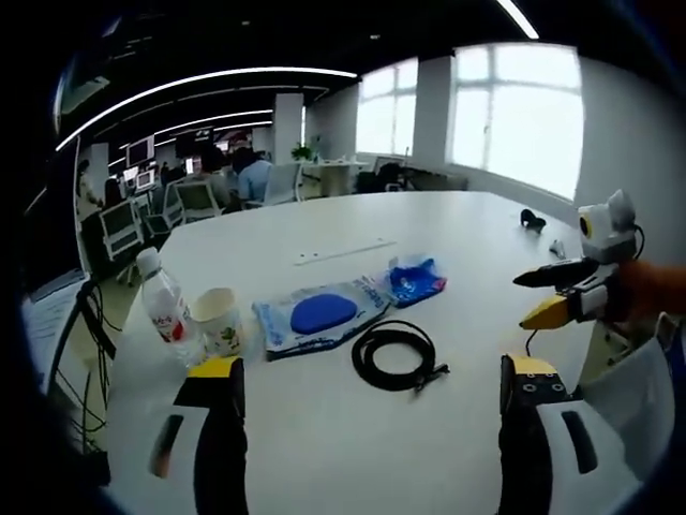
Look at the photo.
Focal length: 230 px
Looking through the camera, the spot at [274, 304] is about 0.36 meters away.
Measured from the camera, the spot at [404, 82] is 2.78 meters away.
The direct distance between the spot at [341, 194] and the spot at [467, 330] works out to 3.35 meters.
In the real scene, the spot at [430, 167] and the spot at [286, 115] are separated by 3.99 meters, point to point.
Of the spot at [467, 330] and the spot at [528, 201], the one sitting further away is the spot at [528, 201].
The distance between the lens and the spot at [341, 194] is 3.42 meters.
The distance from the camera to the spot at [286, 115] comes out to 4.47 meters.
